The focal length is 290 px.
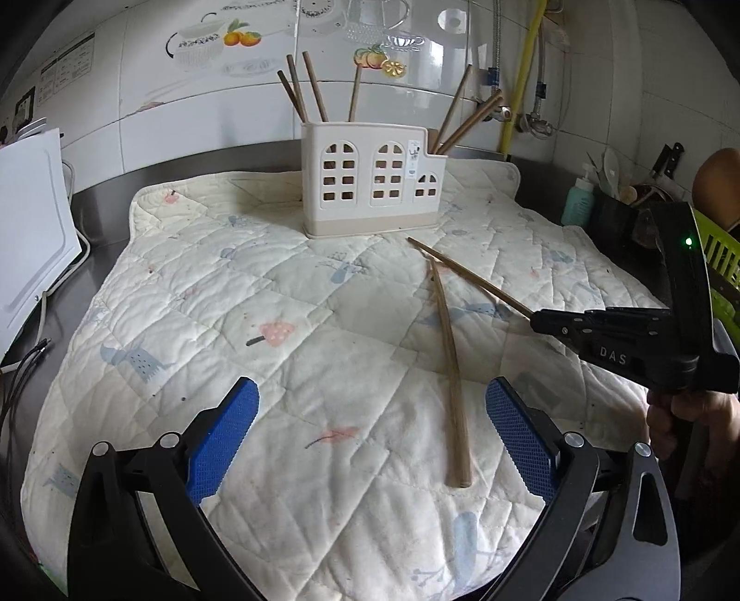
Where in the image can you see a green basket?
(721, 249)

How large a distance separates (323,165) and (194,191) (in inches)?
9.81

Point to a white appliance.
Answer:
(33, 222)

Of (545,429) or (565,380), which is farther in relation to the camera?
(565,380)

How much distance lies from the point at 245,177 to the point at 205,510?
444 millimetres

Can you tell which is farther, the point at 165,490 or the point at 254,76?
the point at 254,76

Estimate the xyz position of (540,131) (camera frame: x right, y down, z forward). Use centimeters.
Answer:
(36.9, -36.9, 46.8)

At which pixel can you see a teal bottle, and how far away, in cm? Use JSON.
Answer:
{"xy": [577, 200], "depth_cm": 47.9}

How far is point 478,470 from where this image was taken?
4.91 inches

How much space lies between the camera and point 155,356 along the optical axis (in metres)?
0.17

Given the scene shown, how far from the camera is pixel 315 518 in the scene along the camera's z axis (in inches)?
4.00

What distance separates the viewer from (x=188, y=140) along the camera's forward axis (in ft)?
1.15

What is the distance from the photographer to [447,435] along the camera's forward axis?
143 millimetres

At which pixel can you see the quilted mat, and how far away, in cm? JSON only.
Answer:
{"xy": [231, 301], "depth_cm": 22.9}

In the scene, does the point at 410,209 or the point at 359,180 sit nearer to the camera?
the point at 359,180

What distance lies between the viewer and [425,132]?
309 mm

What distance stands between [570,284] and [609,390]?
0.543 ft

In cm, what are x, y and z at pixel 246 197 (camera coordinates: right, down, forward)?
(-20.8, -16.7, 41.3)

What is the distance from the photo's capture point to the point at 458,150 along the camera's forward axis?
0.49 meters

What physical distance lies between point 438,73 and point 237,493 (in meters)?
0.64

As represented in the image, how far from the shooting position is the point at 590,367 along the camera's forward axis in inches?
7.20

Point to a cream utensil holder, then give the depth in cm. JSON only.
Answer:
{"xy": [370, 180], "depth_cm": 32.3}
